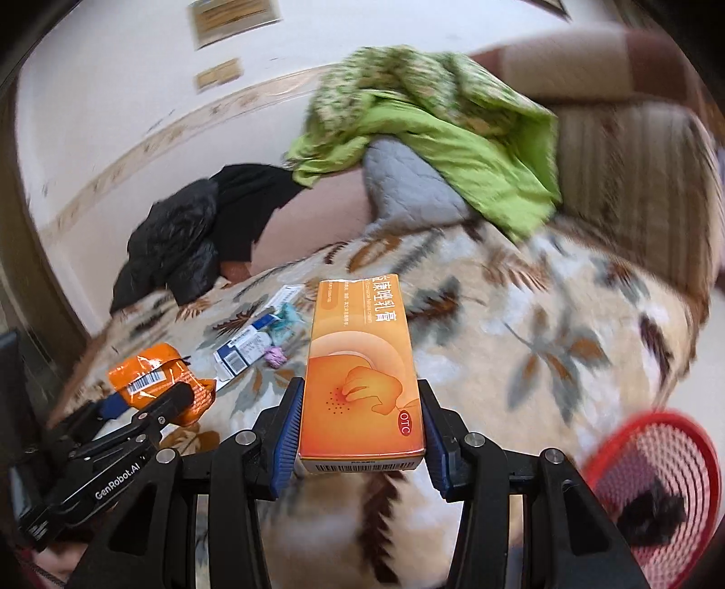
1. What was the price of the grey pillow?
The photo cannot show its price.
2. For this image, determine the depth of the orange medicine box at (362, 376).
Looks like 113 millimeters.
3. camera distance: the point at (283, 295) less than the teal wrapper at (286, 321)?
No.
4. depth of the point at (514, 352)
It's about 277 millimeters away.
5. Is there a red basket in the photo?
Yes, there is.
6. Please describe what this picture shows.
A black gripper holds an orange box in front of a surface draped with a leaf-patterned cover, on which pillows, dark garments, a green blanket and small packages are lying.
